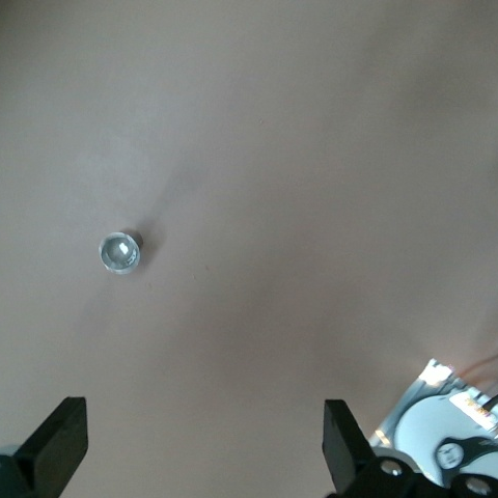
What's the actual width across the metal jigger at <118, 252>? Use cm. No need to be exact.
6 cm
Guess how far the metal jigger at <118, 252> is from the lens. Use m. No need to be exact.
0.60 m
